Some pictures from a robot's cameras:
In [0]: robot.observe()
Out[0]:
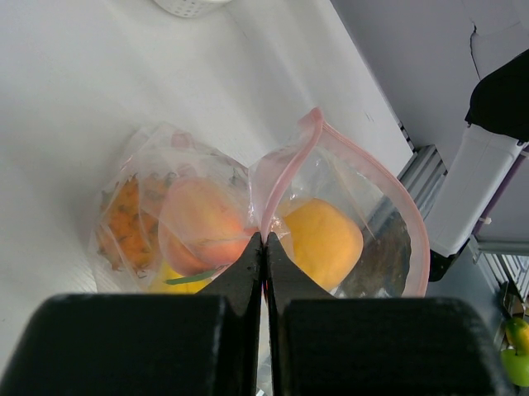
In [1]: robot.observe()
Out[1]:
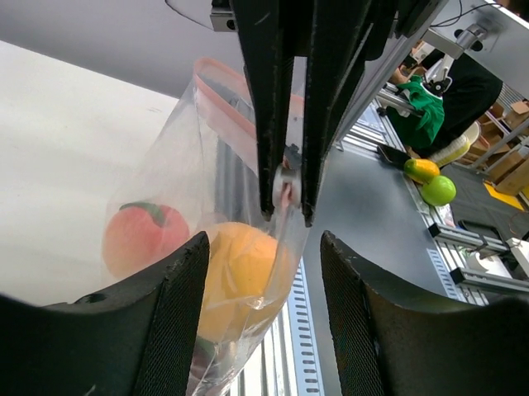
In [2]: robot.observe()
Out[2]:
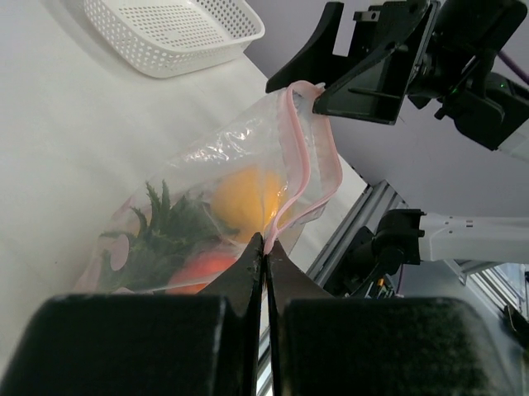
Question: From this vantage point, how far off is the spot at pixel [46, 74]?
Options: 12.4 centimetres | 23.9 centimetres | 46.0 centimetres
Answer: 46.0 centimetres

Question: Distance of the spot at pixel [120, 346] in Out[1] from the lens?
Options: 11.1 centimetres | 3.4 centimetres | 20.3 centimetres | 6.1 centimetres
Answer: 6.1 centimetres

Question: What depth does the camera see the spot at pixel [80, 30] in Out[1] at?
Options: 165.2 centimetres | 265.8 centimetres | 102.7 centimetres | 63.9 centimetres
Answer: 63.9 centimetres

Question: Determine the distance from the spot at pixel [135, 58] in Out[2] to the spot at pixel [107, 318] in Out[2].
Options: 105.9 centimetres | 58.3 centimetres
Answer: 58.3 centimetres

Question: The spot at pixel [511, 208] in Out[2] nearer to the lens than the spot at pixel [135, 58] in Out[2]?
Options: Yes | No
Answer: No

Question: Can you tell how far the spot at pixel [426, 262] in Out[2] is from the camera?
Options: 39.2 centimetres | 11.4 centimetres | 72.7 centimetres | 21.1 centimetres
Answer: 72.7 centimetres

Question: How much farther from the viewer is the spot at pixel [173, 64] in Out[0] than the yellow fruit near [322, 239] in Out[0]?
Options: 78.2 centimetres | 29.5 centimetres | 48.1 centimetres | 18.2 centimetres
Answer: 18.2 centimetres

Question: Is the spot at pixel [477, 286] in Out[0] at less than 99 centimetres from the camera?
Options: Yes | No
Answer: Yes

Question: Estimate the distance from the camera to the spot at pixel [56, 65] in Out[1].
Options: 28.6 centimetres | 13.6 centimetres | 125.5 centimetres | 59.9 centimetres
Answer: 59.9 centimetres

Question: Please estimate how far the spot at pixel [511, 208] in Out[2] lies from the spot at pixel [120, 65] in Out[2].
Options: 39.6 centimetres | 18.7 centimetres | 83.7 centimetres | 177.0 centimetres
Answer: 83.7 centimetres

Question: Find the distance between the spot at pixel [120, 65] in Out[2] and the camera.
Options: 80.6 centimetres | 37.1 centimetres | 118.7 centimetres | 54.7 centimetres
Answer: 54.7 centimetres

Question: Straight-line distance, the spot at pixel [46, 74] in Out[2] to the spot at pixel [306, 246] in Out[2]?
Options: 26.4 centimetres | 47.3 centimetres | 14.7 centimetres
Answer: 47.3 centimetres

